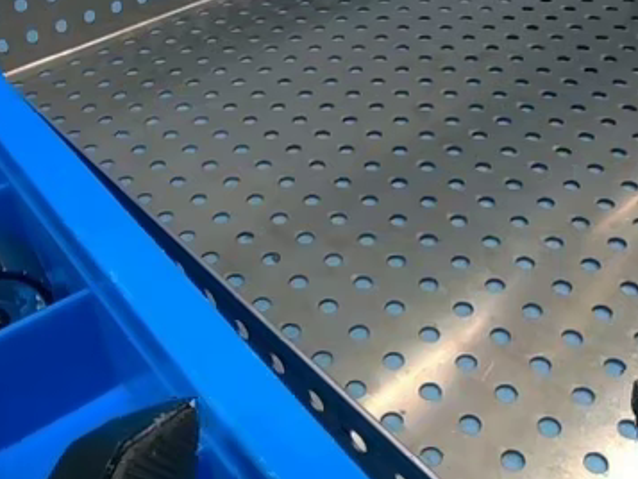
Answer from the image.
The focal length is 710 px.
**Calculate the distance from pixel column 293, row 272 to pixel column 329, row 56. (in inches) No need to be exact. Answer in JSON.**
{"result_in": 6}

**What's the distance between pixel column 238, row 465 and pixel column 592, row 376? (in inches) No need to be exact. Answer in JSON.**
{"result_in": 5}

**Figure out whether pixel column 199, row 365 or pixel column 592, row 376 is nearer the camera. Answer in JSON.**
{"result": "pixel column 199, row 365"}

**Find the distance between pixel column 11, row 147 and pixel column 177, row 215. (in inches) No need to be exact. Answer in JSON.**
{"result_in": 4}

